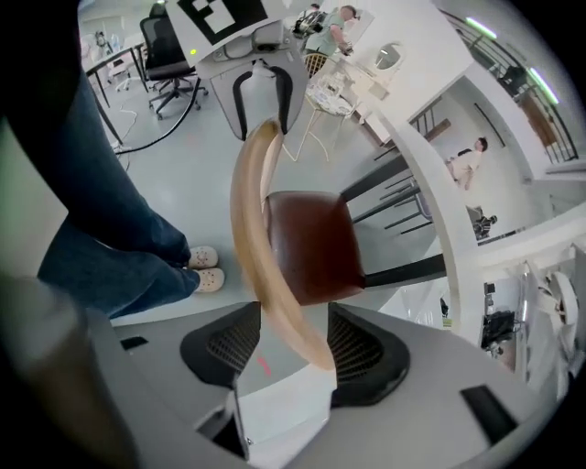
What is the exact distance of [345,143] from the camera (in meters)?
1.419

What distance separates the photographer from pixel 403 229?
4.327ft

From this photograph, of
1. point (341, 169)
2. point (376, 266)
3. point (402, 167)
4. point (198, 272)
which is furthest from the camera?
point (341, 169)

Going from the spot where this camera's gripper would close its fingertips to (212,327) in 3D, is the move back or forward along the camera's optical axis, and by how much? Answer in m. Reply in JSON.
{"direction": "back", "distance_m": 0.049}

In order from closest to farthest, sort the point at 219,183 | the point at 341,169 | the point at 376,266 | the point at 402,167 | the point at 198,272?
the point at 402,167
the point at 198,272
the point at 219,183
the point at 376,266
the point at 341,169

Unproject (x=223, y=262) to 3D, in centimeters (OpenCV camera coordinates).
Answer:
(-39.3, 15.4, 71.1)

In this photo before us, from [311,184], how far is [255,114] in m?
0.965

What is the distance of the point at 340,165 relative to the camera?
1236 mm

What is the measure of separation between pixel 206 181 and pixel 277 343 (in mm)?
1080

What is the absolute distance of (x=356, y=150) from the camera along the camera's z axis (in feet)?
4.785

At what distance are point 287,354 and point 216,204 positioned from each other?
3.247 feet

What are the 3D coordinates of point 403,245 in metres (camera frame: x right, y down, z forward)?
(1.170, 0.110, 1.254)

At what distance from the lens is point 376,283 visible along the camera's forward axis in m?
0.403

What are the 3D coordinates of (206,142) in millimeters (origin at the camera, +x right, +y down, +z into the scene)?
(-685, -720, 846)

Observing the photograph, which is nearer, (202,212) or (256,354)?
(256,354)

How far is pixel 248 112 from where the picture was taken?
1069 mm

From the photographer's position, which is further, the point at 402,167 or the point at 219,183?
the point at 219,183

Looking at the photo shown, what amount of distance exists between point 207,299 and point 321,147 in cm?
153.6

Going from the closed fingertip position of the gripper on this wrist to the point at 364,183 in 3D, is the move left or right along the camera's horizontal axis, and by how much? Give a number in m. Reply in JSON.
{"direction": "right", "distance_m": 0.259}

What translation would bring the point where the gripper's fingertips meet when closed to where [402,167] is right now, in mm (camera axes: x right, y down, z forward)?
(323, -251, 212)

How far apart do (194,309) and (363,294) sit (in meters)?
1.101

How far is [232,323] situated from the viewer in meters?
0.067

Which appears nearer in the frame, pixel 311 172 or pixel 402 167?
pixel 402 167

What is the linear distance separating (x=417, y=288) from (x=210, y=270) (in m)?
1.664

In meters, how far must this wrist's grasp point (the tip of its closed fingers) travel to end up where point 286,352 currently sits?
0.824

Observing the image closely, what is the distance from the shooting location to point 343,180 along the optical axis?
46.52 inches

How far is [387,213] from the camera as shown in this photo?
1288 mm
